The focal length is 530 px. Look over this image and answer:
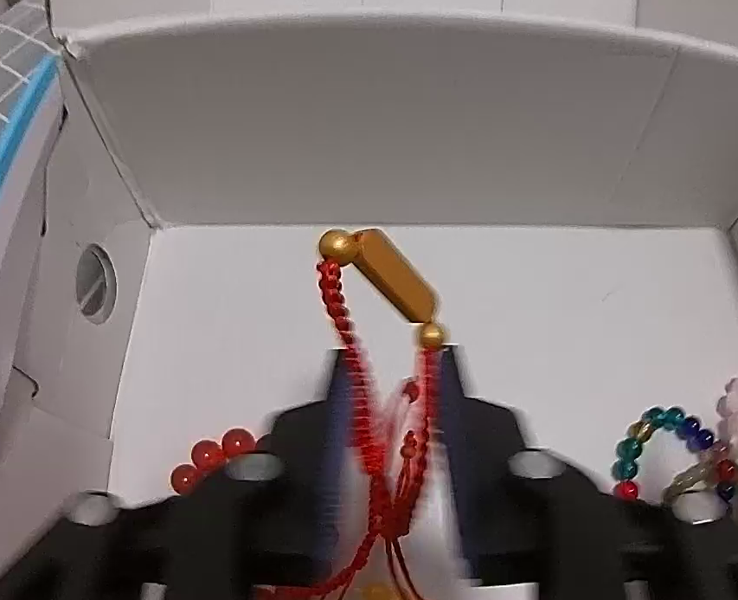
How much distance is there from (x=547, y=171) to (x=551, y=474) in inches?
7.02

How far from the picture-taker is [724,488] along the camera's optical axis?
0.183m

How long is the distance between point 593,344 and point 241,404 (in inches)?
6.32

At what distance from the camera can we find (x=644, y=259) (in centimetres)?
25.3

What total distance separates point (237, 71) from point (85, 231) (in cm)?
9.1

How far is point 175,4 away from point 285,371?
228mm

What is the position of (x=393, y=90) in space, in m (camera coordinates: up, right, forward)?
(0.077, 0.009, 0.187)

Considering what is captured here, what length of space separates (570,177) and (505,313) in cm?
7.0

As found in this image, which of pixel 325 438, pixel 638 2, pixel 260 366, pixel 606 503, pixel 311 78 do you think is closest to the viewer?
pixel 606 503

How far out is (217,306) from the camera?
9.57 inches

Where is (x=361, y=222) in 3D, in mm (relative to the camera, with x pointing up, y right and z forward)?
(38, -4, 260)

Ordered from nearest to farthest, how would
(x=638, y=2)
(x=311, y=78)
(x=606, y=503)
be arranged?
(x=606, y=503), (x=311, y=78), (x=638, y=2)

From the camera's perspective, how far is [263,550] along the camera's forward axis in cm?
6.9

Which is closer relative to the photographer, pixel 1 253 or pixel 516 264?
pixel 1 253

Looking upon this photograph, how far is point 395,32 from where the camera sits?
16.4cm

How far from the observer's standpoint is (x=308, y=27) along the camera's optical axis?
16.2 cm

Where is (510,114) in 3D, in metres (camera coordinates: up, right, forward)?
(0.073, 0.056, 0.196)

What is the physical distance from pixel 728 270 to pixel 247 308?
0.257 metres

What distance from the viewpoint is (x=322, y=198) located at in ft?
0.802

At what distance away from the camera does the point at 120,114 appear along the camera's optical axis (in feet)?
0.628

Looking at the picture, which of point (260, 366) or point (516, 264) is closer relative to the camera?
point (260, 366)

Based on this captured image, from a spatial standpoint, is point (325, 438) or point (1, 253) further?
point (1, 253)

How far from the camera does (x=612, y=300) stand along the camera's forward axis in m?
0.243
